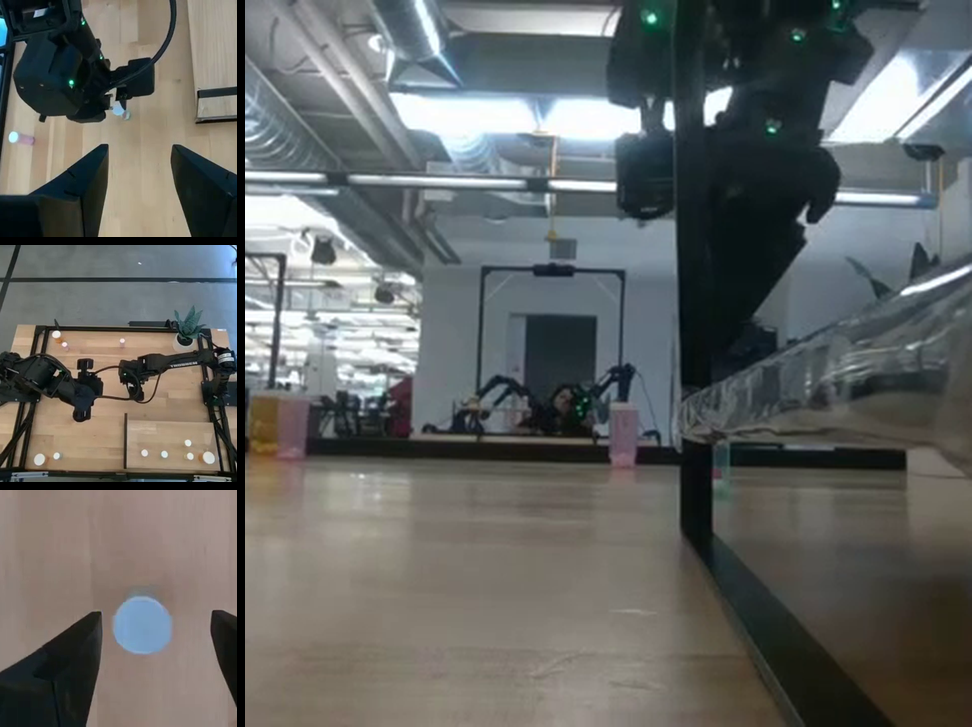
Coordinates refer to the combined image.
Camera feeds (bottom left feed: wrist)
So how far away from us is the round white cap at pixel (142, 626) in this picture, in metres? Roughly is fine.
0.12 metres
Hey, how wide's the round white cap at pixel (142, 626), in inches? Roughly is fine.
1 inch
